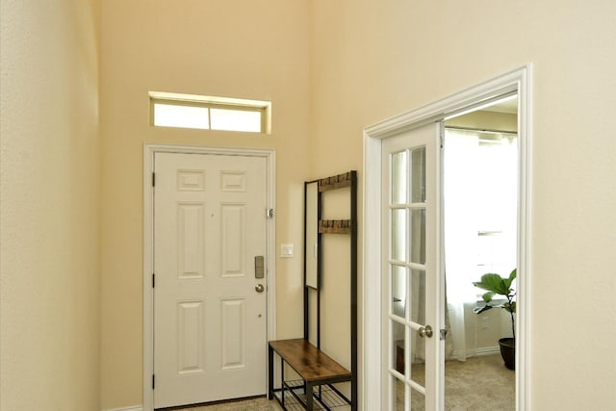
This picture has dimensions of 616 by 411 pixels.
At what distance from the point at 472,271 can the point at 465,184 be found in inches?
37.2

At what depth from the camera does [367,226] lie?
110 inches

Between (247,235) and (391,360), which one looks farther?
(247,235)

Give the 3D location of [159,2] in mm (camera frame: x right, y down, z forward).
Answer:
(-1181, -1613, 3502)

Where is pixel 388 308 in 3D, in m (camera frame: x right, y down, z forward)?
(0.49, 0.63, 2.71)

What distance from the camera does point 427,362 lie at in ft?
7.59

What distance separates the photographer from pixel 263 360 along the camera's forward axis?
12.2 feet

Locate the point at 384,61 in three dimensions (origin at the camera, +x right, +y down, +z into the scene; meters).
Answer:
(0.46, -0.87, 2.64)

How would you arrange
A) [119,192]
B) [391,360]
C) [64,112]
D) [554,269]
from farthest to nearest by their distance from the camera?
1. [119,192]
2. [391,360]
3. [64,112]
4. [554,269]

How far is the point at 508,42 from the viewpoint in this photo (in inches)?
68.1

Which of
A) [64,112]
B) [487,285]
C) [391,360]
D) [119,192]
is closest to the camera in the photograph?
[64,112]

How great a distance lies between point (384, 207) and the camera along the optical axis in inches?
109

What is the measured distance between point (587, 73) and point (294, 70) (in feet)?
9.04

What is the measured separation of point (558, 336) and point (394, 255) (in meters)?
1.22

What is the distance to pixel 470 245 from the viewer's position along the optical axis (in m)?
4.70

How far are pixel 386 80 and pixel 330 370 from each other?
191 centimetres

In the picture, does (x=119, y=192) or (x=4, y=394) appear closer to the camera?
(x=4, y=394)

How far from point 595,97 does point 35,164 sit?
1823mm

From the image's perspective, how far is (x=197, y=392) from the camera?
3.53 meters

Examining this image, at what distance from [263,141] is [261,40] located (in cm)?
86

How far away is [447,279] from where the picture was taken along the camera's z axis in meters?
4.62

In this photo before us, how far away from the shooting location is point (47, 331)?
1.63 metres
